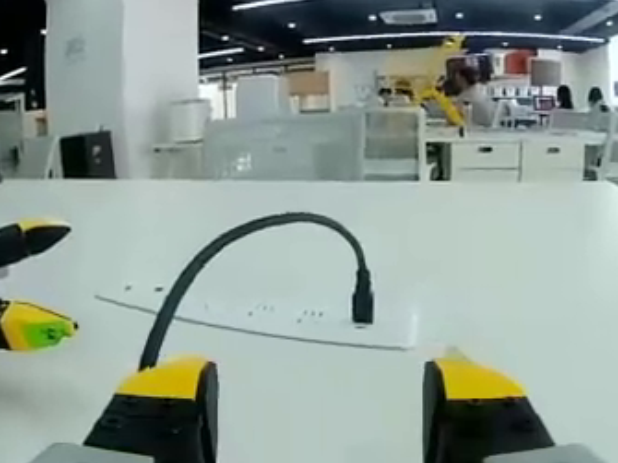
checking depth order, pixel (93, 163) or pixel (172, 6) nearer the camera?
I'd say pixel (93, 163).

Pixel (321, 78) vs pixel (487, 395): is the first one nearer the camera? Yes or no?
No

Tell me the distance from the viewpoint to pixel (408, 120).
Pixel (408, 120) sits about 203 cm away.

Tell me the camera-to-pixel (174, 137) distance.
260 cm from the camera.

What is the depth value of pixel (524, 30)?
I'd estimate 482 cm.

